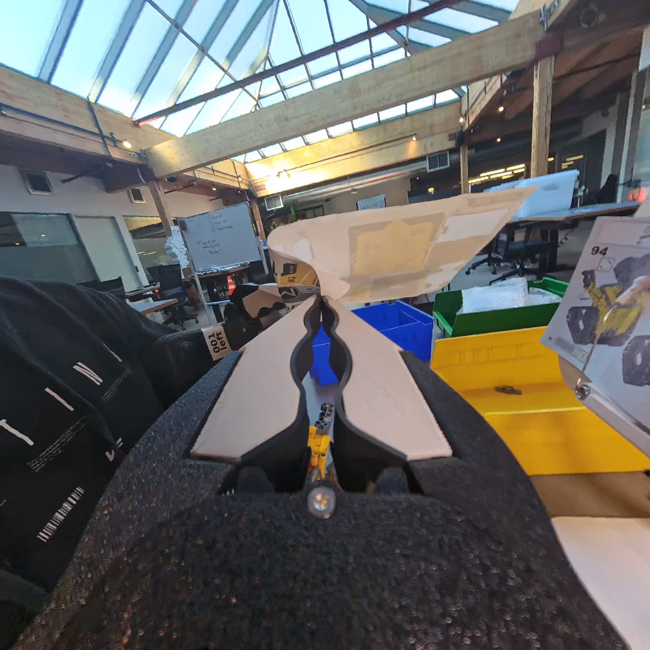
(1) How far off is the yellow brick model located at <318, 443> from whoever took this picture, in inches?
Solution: 10.9 inches
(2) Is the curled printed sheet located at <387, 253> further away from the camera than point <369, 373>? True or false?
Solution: True
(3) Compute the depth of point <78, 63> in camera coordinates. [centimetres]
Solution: 406.3 centimetres
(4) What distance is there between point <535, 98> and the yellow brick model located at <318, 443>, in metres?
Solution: 6.206 metres
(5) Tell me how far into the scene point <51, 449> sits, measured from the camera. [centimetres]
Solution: 28.2 centimetres
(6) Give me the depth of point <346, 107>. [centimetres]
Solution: 467.9 centimetres
